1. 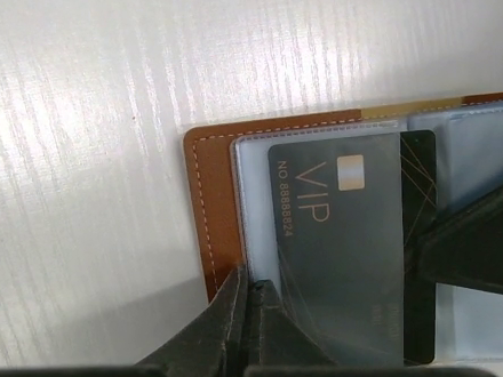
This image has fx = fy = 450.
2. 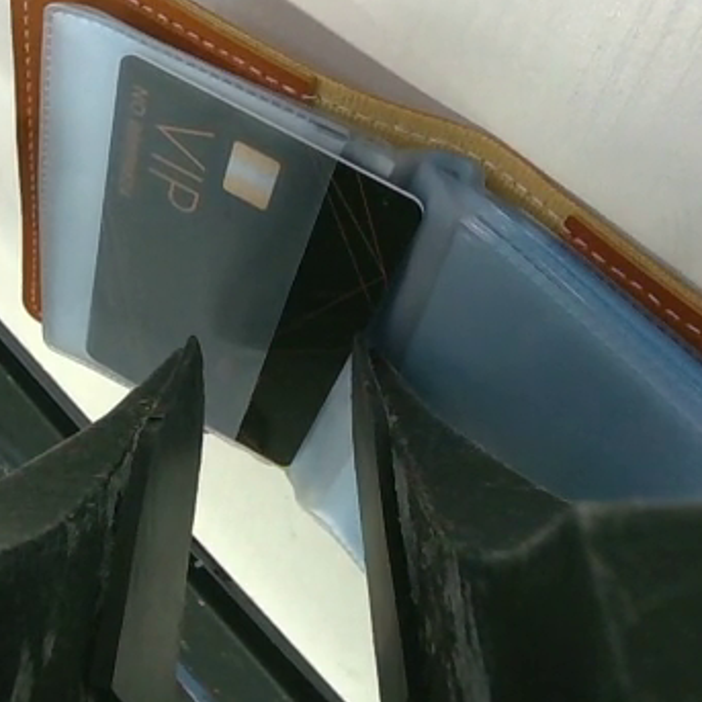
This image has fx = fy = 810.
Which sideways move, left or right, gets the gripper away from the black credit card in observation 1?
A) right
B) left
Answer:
B)
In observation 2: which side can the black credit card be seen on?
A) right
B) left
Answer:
B)
